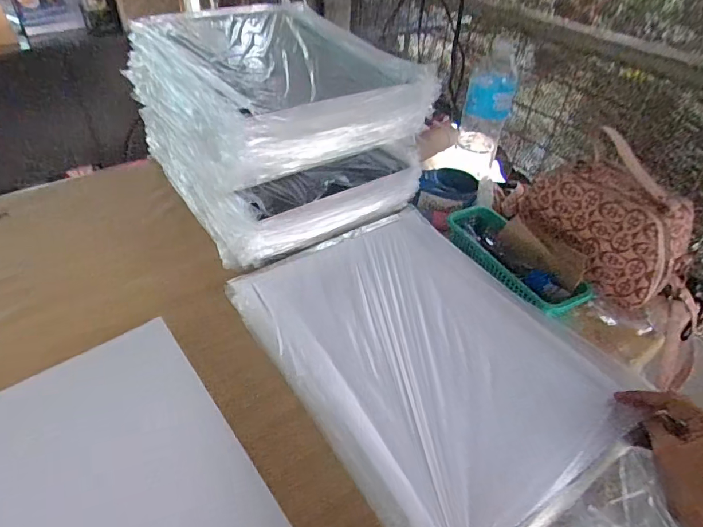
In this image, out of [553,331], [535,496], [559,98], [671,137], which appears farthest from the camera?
[559,98]

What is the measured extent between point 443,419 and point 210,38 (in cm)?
62.2

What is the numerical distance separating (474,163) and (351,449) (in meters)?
0.639

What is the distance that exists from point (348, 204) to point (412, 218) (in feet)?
0.337

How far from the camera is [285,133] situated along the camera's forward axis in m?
0.500

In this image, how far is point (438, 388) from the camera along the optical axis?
1.459 feet

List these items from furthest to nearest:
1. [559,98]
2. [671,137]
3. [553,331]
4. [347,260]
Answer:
[559,98], [671,137], [347,260], [553,331]

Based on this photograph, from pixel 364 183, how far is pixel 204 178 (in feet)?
0.729

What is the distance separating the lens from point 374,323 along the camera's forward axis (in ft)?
1.679

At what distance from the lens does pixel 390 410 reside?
427 millimetres

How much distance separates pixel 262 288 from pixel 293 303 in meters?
0.049

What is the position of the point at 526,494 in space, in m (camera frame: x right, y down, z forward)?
(0.149, 0.196, 0.377)

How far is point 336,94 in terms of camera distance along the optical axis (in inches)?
20.63

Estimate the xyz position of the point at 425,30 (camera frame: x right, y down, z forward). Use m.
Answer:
(0.150, -0.475, 0.898)

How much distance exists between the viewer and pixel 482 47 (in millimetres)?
811

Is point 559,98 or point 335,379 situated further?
point 559,98

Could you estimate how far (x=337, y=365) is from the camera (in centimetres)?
46.1

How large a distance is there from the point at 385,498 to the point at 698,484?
249mm

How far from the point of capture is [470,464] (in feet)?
1.284

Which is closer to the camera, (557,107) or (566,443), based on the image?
(566,443)

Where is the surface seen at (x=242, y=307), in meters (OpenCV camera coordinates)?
(-0.132, 0.053, 0.529)

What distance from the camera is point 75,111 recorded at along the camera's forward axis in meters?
2.232

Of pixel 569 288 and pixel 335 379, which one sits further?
pixel 569 288
